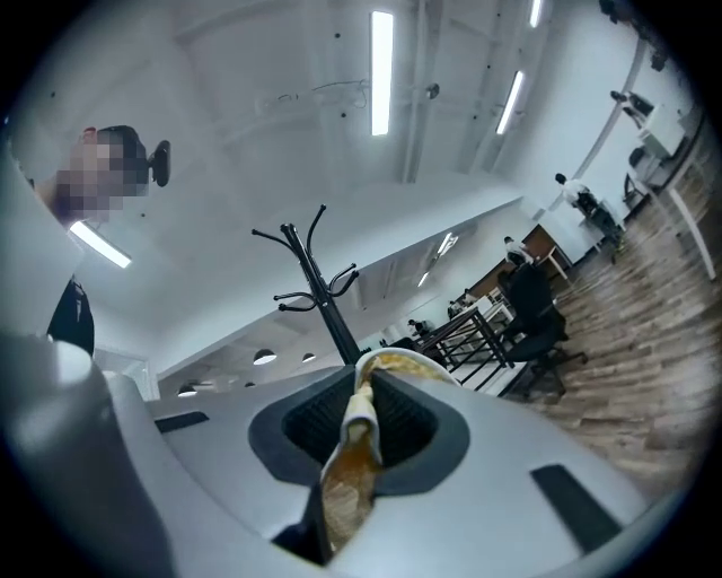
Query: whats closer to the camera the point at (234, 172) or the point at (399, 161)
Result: The point at (234, 172).
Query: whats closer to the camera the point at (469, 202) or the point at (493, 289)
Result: The point at (469, 202).
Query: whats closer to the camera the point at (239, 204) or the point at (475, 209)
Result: The point at (239, 204).
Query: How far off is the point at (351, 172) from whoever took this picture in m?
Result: Around 2.46 m.
